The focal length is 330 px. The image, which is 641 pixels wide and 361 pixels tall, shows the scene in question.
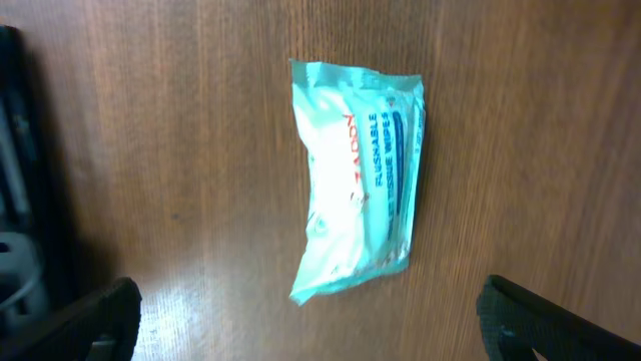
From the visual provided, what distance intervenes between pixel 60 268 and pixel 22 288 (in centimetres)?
2.1

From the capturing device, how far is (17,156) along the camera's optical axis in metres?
0.168

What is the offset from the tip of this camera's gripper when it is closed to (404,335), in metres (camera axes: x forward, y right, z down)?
(-0.033, 0.017, -0.004)

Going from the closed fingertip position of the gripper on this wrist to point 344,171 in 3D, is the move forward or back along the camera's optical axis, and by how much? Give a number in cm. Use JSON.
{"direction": "forward", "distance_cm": 5.5}

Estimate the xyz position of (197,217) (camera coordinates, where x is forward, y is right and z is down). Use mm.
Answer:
(200, -76, 22)

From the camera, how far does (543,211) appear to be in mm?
206

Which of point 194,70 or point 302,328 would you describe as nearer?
point 194,70

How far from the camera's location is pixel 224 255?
208 mm

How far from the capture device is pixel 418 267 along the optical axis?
0.215 m

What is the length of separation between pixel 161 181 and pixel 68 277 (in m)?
0.088

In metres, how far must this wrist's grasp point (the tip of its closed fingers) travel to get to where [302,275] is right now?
0.075

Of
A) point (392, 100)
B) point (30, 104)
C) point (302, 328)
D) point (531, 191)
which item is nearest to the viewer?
point (392, 100)

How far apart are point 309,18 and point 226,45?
47 mm

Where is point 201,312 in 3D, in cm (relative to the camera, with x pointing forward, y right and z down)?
(21.9, -8.1, 8.9)

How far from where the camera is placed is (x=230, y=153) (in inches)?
7.48

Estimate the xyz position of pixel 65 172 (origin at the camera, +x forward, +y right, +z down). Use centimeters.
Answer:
(19.0, -15.1, -0.5)

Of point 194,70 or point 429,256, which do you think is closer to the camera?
point 194,70

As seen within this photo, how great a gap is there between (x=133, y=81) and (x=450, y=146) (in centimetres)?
18.3

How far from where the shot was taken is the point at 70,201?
0.195 m

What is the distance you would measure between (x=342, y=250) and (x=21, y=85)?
0.188m

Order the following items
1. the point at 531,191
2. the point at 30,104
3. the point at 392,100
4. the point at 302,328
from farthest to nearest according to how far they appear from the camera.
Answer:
the point at 302,328 > the point at 531,191 > the point at 30,104 > the point at 392,100

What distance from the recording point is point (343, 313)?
0.731 feet

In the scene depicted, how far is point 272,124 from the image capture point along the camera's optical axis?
7.32 inches

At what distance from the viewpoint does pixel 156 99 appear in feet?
0.591

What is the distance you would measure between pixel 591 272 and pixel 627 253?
25mm

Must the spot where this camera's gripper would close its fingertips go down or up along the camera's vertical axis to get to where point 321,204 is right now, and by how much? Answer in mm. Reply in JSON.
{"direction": "up", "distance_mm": 22}

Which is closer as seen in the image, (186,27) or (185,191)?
(186,27)
